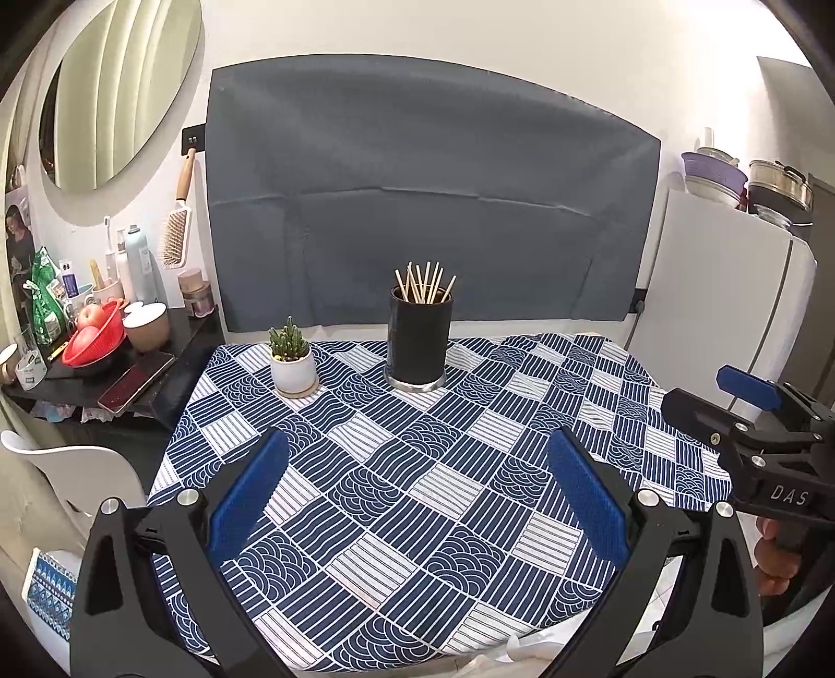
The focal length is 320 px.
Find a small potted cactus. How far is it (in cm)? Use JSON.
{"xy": [291, 365], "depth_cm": 48.1}
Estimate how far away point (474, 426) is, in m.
0.493
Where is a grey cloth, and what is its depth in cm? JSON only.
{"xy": [346, 168], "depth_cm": 56.5}
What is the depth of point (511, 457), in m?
0.439
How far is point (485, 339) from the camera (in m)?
0.740
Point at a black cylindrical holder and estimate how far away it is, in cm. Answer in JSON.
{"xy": [418, 328], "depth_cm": 51.0}
